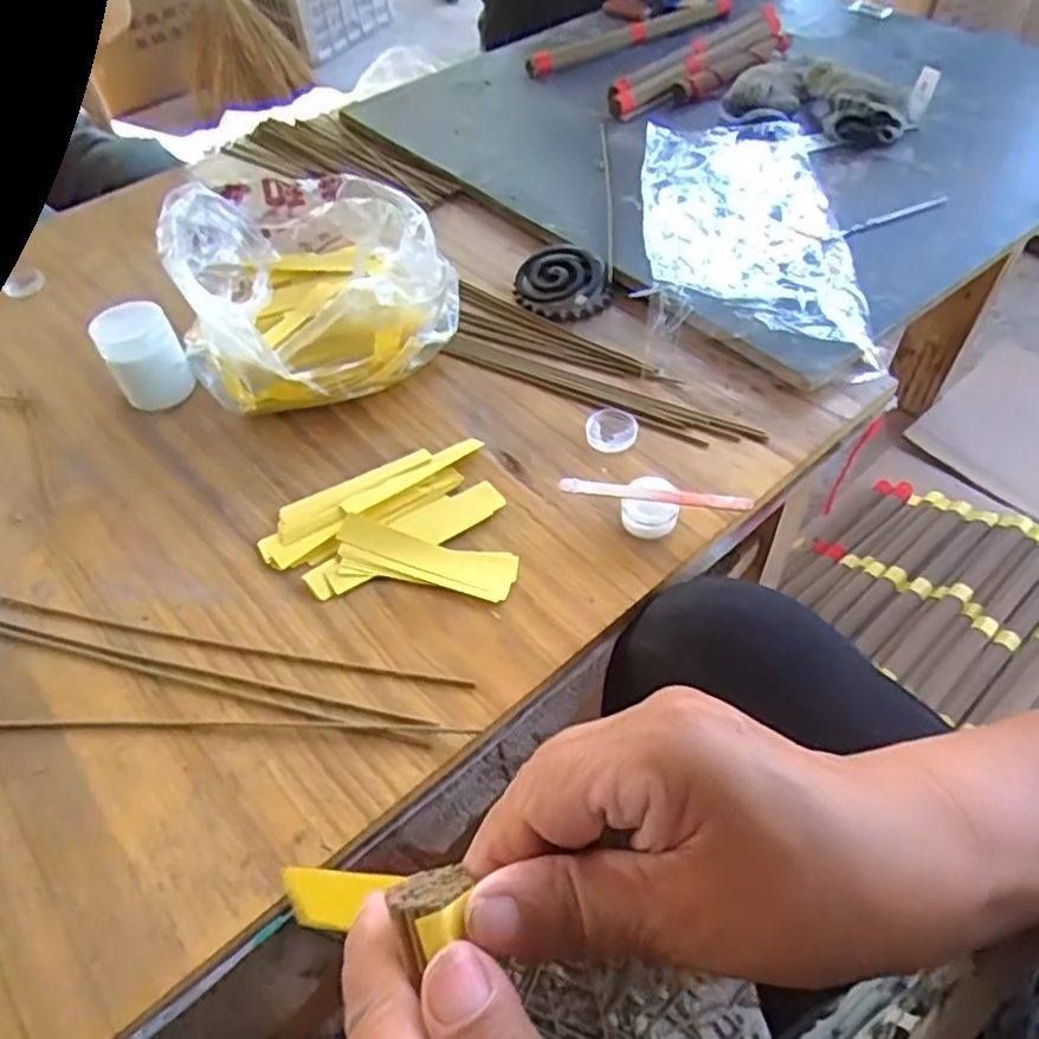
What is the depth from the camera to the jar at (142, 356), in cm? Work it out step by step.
Edges: (116, 305), (170, 408)
Real size across the view ≈ 9.4 cm
Apparent size = √((170 - 116)² + (408 - 305)²) = 116 px
Focal length ≈ 730 px
Distance = focal length · real size / apparent size = 730 · 9.4 / 116 = 59.2 cm
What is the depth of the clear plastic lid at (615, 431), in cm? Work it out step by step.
Edges: (584, 430), (638, 430)
Real size across the view ≈ 4.0 cm
Apparent size = 638 - 584 = 54 px
Distance = focal length · real size / apparent size = 730 · 4.0 / 54 = 54.1 cm
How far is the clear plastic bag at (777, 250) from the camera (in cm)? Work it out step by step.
Edges: (775, 121), (861, 379)
Real size across the view ≈ 24.8 cm
Apparent size = √((861 - 775)² + (379 - 121)²) = 272 px
Distance = focal length · real size / apparent size = 730 · 24.8 / 272 = 66.6 cm
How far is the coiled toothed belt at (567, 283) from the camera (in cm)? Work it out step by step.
Edges: (513, 283), (610, 283)
Real size across the view ≈ 8.4 cm
Apparent size = 610 - 513 = 97 px
Distance = focal length · real size / apparent size = 730 · 8.4 / 97 = 63.2 cm
